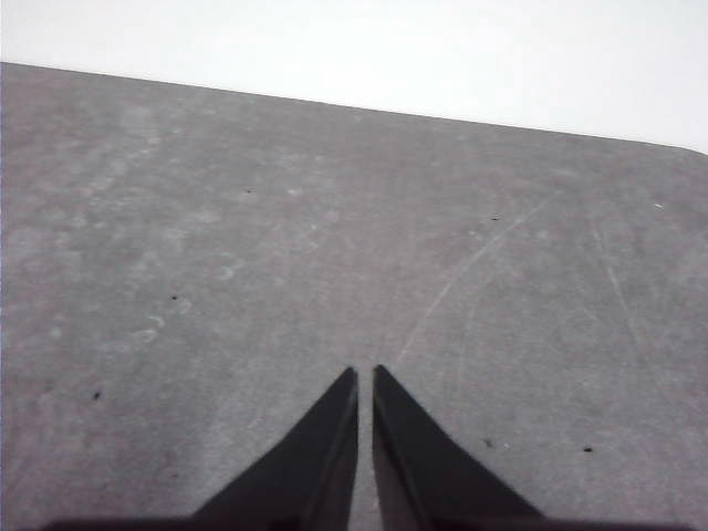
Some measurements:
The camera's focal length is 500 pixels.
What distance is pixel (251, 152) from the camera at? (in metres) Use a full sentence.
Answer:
In this image, the depth of pixel (251, 152) is roughly 0.517 metres.
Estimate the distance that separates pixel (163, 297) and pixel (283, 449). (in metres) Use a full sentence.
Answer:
Pixel (163, 297) and pixel (283, 449) sit about 0.255 metres from each other.
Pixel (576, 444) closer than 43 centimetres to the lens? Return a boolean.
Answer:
True
